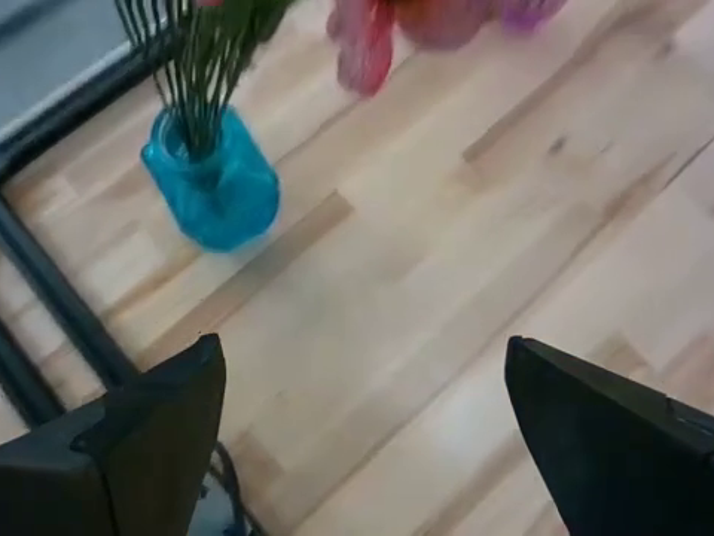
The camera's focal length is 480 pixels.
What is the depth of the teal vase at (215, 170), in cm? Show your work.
True size ≈ 6.3 cm
Opposite edges: (166, 197), (257, 148)
Size in the image = √((257 − 166)² + (197 − 148)²) = 103 px
Distance from the camera = focal length × true size ÷ size in the image = 480 × 6.3 ÷ 103 = 29.4 cm
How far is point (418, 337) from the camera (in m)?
0.351
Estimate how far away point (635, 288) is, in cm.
35.8
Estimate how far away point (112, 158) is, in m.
0.388
